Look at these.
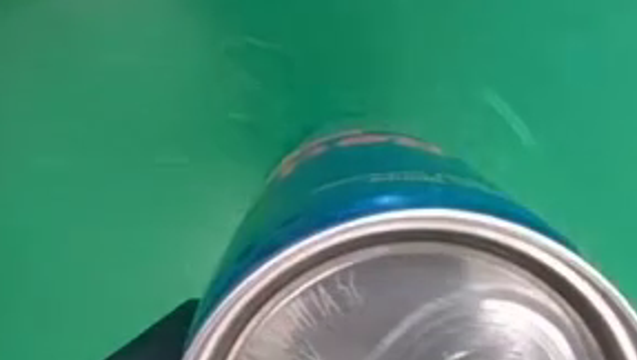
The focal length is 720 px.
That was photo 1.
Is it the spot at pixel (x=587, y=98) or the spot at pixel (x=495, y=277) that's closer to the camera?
The spot at pixel (x=495, y=277) is nearer.
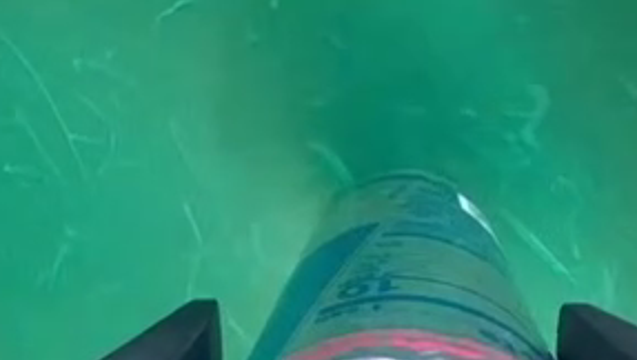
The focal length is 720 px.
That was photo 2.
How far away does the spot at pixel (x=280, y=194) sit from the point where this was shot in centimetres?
22.8 cm from the camera.
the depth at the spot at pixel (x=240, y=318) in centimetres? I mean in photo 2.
Roughly 23.5 cm.
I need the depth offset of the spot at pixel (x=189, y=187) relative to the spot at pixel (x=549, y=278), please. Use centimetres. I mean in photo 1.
About 16.0 cm further away.
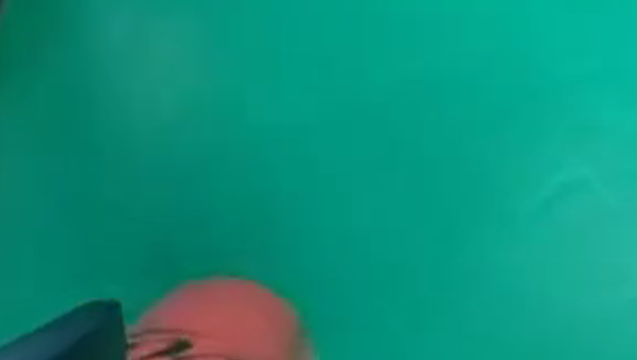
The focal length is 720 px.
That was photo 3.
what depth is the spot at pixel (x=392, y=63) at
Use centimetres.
The camera is 25.1 cm from the spot at pixel (x=392, y=63).
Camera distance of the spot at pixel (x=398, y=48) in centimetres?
Depth: 25.1 cm.
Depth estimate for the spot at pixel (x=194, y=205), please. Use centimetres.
26.0 cm from the camera.
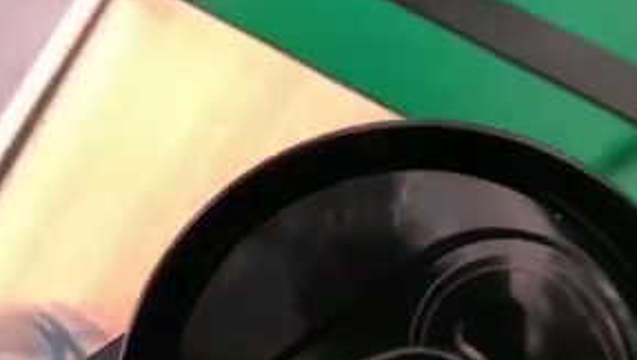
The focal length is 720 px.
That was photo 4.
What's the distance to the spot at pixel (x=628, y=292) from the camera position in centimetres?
Looks like 7.9 cm.
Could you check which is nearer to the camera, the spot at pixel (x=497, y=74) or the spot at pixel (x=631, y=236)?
The nearer one is the spot at pixel (x=631, y=236).
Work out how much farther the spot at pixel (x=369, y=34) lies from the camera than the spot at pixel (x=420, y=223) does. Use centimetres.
Looks like 25.7 cm.
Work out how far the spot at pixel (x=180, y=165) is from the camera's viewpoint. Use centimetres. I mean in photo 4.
Approximately 29.2 cm.
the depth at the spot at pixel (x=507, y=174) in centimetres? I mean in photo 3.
The spot at pixel (x=507, y=174) sits about 25.3 cm away.
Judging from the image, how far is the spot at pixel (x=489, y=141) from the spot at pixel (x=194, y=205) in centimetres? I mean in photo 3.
Close to 10.7 cm.
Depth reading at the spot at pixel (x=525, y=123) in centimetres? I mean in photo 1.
23.3 cm.
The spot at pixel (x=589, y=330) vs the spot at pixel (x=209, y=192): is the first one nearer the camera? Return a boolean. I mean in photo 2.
true
